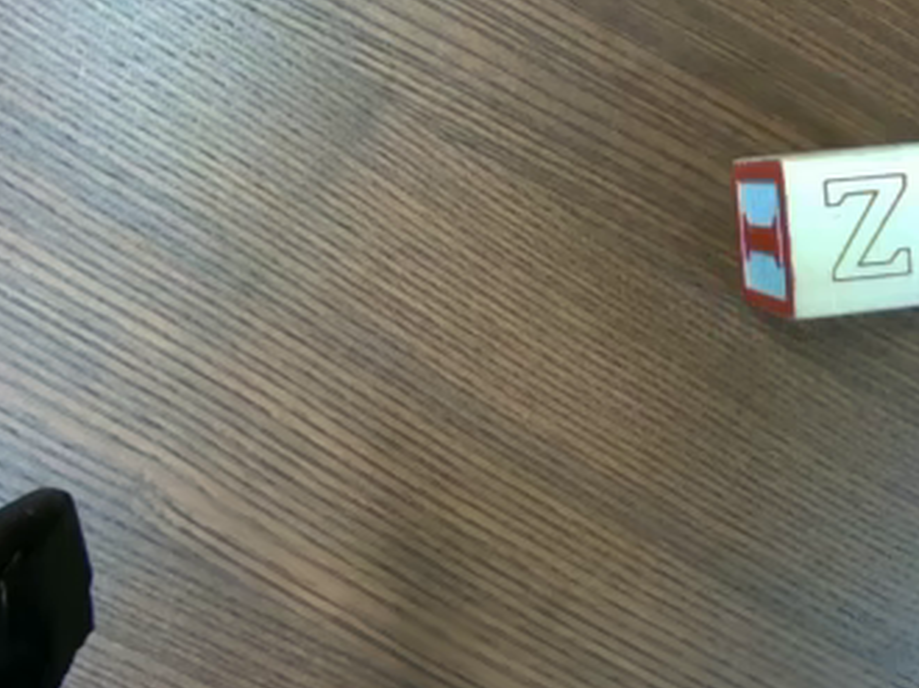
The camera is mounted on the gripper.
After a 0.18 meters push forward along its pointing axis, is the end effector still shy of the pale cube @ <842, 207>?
no
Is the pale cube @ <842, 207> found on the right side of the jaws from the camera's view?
yes
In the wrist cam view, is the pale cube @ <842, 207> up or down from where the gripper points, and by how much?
up by 0.002 meters
